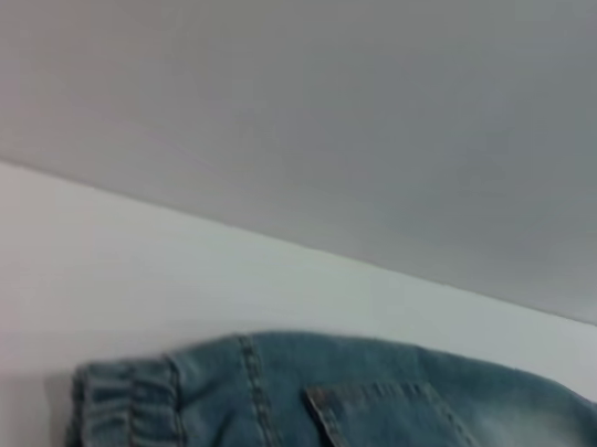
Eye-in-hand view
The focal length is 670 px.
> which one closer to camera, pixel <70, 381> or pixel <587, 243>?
Pixel <70, 381>.
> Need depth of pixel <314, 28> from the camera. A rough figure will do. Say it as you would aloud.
Three hundred thirteen millimetres.
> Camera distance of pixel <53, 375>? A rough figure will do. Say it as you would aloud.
Two hundred seventy-six millimetres.
